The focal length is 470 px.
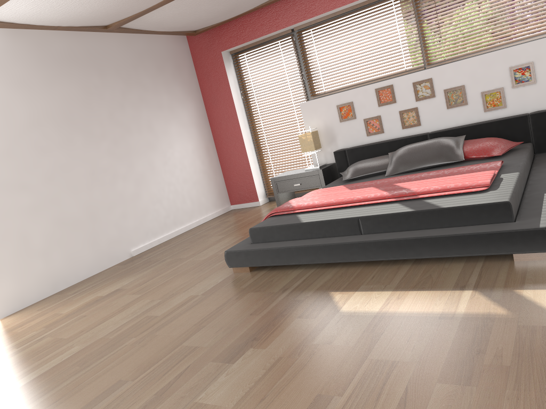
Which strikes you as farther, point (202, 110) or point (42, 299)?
point (202, 110)

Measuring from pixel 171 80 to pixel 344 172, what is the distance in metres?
2.64

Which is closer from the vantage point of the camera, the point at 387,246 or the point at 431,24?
the point at 387,246

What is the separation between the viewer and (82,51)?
5.00 metres

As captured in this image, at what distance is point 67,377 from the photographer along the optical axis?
254 centimetres

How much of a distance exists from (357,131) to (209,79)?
7.36 ft

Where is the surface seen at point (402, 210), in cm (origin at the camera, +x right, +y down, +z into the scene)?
(83, 4, 304)

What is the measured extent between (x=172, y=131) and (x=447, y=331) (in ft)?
15.3

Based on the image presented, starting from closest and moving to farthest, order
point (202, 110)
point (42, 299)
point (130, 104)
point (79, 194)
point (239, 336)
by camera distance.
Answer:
point (239, 336), point (42, 299), point (79, 194), point (130, 104), point (202, 110)

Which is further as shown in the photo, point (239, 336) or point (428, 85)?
point (428, 85)

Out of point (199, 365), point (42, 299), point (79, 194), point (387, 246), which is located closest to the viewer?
point (199, 365)

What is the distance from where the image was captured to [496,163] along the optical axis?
3.58m

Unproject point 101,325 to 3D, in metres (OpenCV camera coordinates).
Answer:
(-1.18, 0.83, 3.24)

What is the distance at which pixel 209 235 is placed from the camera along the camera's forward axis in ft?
17.6

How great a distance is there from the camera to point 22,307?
4.18 metres

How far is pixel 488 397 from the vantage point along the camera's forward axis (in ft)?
5.16

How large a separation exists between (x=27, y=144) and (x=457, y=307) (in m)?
3.95

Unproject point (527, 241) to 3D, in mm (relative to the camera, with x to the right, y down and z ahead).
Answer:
(1353, 197, 2513)

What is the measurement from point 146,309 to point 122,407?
1.27 m

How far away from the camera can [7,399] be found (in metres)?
2.45

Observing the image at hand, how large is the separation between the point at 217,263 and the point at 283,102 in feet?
9.27

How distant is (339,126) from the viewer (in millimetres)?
5509

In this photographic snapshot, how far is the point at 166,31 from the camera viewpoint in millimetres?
5513
